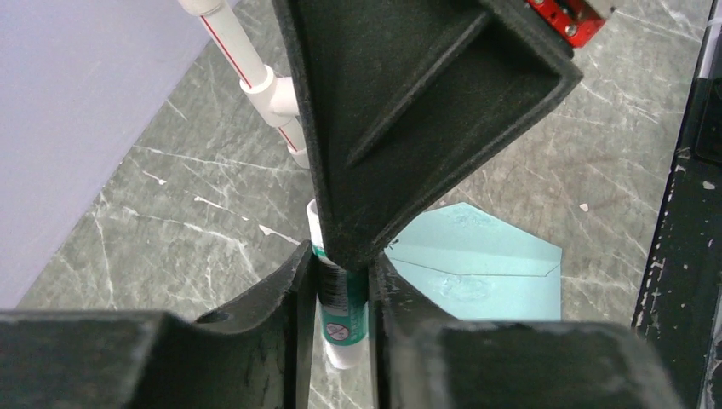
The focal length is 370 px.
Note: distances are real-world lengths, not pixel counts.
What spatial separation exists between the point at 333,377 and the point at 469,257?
0.203 metres

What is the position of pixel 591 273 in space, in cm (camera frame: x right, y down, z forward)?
(25.0, 7.2, 39.5)

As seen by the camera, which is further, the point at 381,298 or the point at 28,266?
the point at 28,266

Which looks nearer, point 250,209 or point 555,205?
point 555,205

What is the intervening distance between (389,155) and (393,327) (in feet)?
0.151

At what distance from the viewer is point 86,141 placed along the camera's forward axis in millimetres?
524

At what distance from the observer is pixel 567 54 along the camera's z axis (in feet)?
0.244

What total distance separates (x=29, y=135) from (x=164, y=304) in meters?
0.274

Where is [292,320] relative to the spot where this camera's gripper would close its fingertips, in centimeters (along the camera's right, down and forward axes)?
(-1.1, 1.1, -5.8)

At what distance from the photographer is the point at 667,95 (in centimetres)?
45.4

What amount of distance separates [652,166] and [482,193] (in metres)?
0.197

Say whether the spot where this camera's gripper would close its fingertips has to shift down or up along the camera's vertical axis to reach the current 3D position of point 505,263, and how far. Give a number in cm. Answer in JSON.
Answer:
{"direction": "down", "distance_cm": 4.6}

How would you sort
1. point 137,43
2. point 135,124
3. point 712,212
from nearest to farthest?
1. point 712,212
2. point 137,43
3. point 135,124

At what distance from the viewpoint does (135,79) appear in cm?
55.6

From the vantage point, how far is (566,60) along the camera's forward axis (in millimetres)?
73

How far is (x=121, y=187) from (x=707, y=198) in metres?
0.761

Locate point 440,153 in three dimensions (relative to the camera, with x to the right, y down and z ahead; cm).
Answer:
(2.1, -1.4, 9.6)

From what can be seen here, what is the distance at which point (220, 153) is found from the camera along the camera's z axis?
54.3cm

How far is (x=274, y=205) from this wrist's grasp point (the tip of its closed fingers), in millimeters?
362

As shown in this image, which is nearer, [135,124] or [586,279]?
[586,279]

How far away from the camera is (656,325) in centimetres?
36.5

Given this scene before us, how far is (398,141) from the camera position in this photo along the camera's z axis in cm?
9.5

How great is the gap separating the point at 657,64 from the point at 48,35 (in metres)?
0.769

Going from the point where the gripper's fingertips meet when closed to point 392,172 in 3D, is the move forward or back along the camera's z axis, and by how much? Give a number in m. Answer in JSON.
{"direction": "back", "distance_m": 0.050}

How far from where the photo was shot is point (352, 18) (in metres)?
0.082

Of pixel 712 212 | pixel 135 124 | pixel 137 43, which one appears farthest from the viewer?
pixel 135 124

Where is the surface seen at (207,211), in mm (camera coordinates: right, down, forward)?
(-213, 7, 510)
